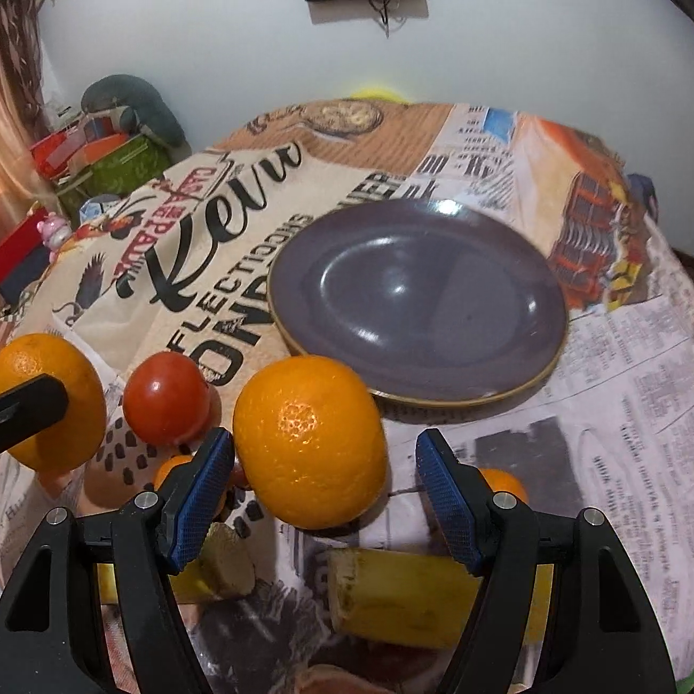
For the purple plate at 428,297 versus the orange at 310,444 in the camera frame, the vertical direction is up.
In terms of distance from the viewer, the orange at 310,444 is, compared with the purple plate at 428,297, closer.
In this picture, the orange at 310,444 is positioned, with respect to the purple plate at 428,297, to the left.
